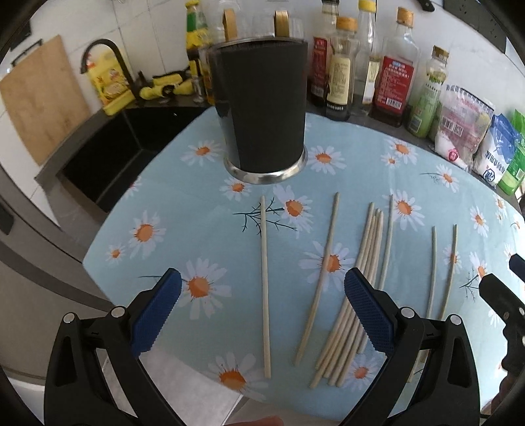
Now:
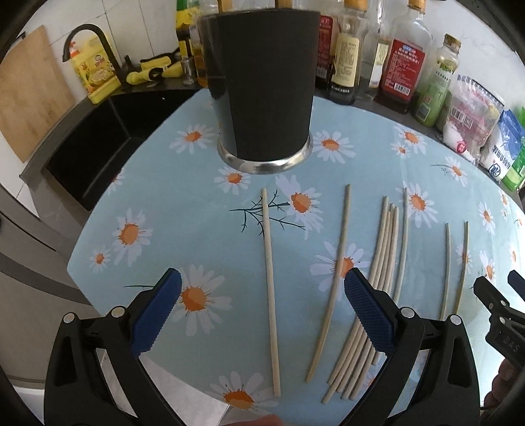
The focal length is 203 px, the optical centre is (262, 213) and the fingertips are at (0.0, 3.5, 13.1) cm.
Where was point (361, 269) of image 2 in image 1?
[351, 266]
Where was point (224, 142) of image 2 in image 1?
[229, 156]
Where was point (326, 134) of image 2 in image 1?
[320, 148]
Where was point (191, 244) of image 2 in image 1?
[199, 241]
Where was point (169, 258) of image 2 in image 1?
[179, 253]
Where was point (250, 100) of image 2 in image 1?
[250, 121]
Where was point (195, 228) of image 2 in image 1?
[202, 229]
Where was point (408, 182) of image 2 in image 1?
[395, 189]
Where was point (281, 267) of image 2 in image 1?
[274, 262]
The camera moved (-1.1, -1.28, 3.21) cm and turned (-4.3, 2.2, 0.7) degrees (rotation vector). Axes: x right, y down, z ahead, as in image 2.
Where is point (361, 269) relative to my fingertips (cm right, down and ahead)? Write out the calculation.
In image 1: (351, 266)
Lens distortion: too large to triangulate
Depth ≈ 16.1 cm
Right of the camera ≈ 8.9 cm
Down from the camera ≈ 5.0 cm
Offset = (right, down, depth) - fingertips = (8.9, 5.0, 16.1) - (0.0, 3.5, 13.1) = (8.9, 1.5, 3.0) cm
Between the fingers? no
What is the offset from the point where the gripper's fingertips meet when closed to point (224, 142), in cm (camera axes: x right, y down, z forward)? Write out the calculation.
In image 1: (229, 156)
Lens distortion: small
With the camera's turn undone = (229, 156) rotated by (4.3, -2.2, -0.7) degrees = (219, 139)
Disparity in x = 219 - 224 = -5 px, too small to triangulate
Depth ≈ 21.4 cm
Right of the camera ≈ -4.2 cm
Down from the camera ≈ -8.0 cm
Offset = (right, down, depth) - fingertips = (-4.2, -8.0, 21.4) - (0.0, 3.5, 13.1) = (-4.2, -11.5, 8.3) cm
Between the fingers? no
